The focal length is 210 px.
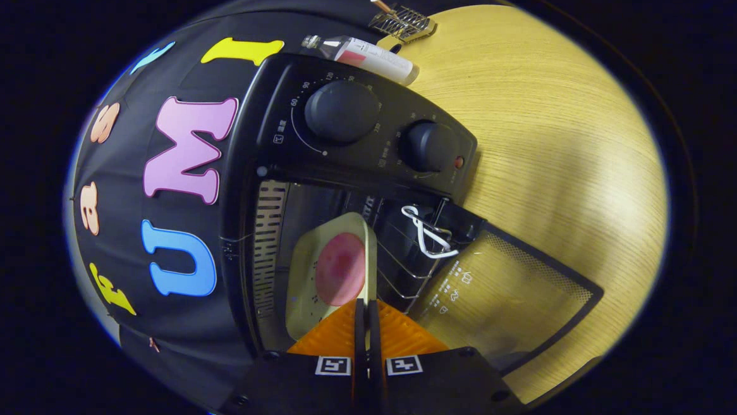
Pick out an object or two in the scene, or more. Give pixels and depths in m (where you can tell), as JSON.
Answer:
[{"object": "wire rack", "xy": [403, 267]}, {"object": "small wire grill", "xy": [403, 22]}, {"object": "bottle", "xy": [368, 57]}, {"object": "wood table", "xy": [542, 129]}, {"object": "toaster oven", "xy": [359, 191], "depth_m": 0.120}, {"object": "pale plate", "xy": [303, 285]}]

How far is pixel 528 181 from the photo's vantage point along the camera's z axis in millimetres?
134

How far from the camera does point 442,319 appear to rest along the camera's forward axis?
18.0 centimetres

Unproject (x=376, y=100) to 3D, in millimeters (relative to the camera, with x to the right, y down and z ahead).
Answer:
(4, -65, 96)

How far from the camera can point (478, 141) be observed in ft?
0.596

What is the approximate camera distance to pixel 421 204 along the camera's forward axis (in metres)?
0.154

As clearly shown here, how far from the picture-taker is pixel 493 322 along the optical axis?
131mm

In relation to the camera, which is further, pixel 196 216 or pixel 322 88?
pixel 196 216

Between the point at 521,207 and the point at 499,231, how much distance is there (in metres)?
0.031

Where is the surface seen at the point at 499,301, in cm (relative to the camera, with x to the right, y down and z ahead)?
(11.4, 9.0, 13.4)

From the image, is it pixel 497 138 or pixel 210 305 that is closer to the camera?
pixel 497 138

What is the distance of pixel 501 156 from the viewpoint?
0.159 m

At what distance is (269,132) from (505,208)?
184 millimetres

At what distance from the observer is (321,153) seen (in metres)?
0.101

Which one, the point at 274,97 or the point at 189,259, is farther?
the point at 189,259

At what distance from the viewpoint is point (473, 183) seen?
7.32 inches

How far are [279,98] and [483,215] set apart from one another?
187 millimetres

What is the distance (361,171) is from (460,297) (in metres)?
0.162
